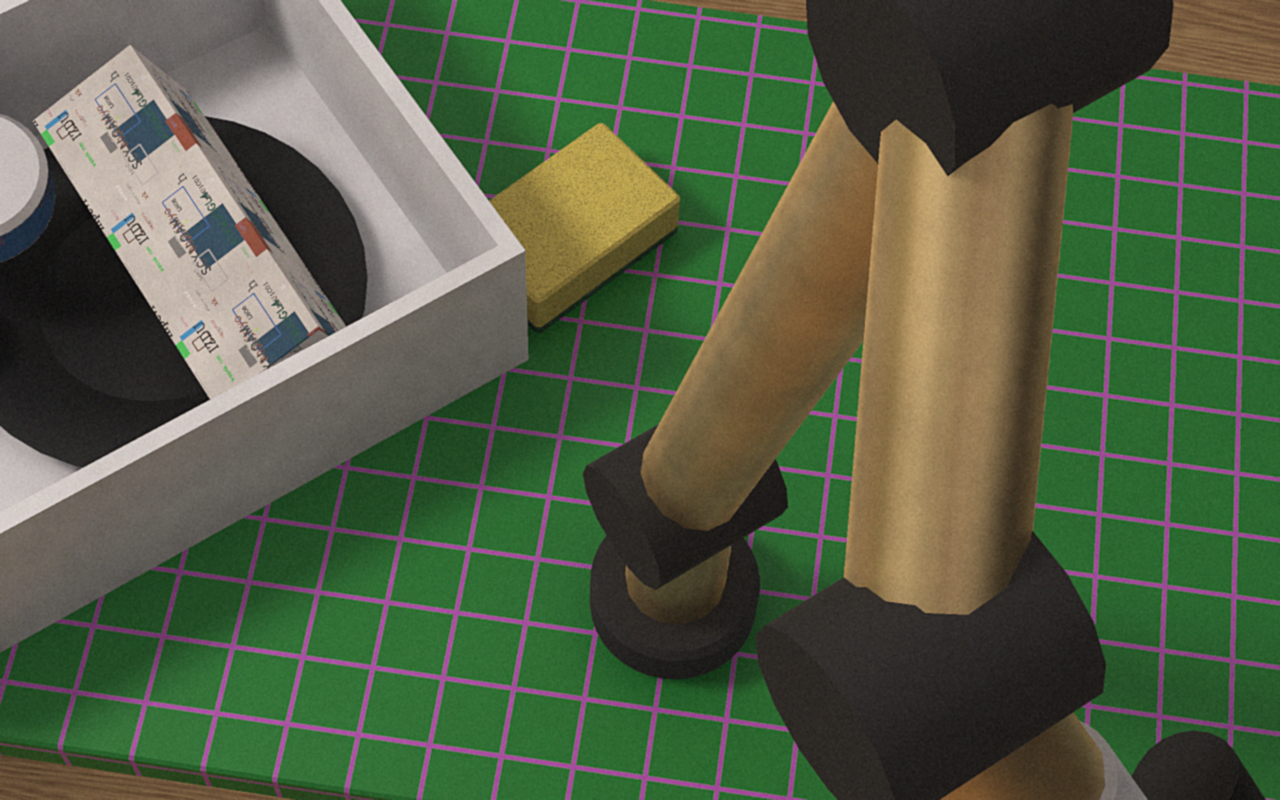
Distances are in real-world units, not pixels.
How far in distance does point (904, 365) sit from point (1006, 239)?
0.147 feet

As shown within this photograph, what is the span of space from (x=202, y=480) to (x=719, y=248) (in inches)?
13.59

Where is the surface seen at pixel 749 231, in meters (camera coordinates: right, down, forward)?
(0.066, -0.101, 1.362)

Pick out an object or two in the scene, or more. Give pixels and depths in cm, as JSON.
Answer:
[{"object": "sponge", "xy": [585, 221], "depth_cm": 131.7}]

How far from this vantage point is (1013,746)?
65.3 centimetres

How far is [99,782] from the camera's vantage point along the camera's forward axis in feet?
6.966

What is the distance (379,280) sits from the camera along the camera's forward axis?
4.381ft

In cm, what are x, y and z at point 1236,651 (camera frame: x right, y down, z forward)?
(32.7, 13.8, 124.4)

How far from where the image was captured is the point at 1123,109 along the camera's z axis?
141.3 centimetres

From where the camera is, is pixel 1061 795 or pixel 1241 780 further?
pixel 1241 780

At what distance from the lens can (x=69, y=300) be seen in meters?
1.318

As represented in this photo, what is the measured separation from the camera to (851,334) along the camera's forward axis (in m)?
0.820

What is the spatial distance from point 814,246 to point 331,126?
68.4 centimetres

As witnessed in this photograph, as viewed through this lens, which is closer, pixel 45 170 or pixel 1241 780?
pixel 1241 780

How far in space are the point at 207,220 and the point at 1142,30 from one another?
70.8 cm

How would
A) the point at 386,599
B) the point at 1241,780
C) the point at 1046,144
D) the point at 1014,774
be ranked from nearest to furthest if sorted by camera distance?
the point at 1046,144, the point at 1014,774, the point at 1241,780, the point at 386,599

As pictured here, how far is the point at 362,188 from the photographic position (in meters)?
1.365

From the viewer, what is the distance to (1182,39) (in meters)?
2.567
